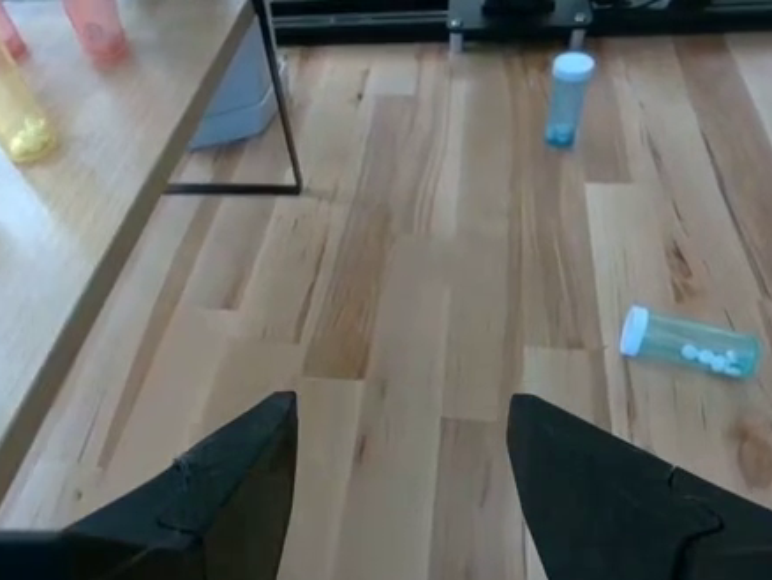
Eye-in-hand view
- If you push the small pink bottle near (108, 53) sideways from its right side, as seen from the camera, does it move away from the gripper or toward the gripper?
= away from the gripper
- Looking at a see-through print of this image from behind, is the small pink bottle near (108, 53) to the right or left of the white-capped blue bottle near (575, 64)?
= right
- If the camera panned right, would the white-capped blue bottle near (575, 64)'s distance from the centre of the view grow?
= no
